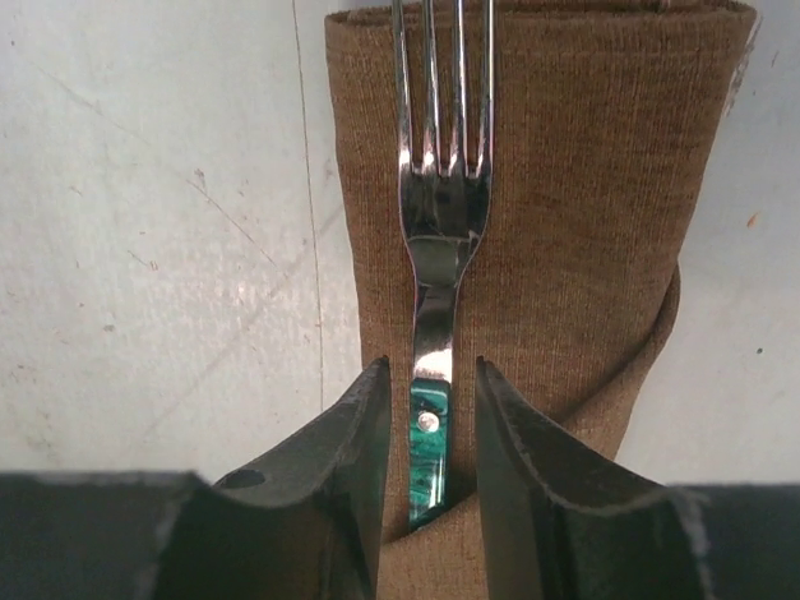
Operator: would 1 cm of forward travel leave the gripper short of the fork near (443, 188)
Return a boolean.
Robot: True
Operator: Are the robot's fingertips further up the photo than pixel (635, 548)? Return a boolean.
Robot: True
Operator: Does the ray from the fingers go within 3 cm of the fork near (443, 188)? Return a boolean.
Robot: False
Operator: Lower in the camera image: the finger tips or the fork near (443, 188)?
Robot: The finger tips
